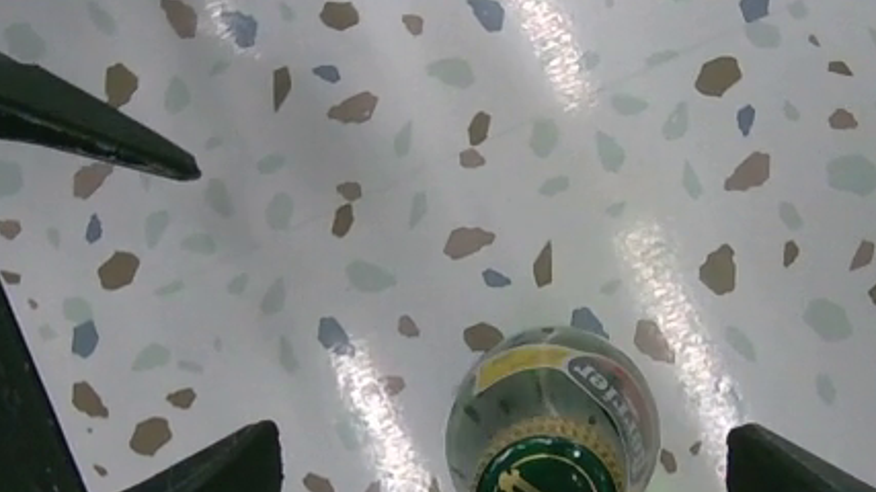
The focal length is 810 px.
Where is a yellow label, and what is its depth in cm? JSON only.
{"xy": [536, 355], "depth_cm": 21.2}
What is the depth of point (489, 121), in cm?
32.7
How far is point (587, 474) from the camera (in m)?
0.139
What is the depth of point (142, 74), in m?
0.337
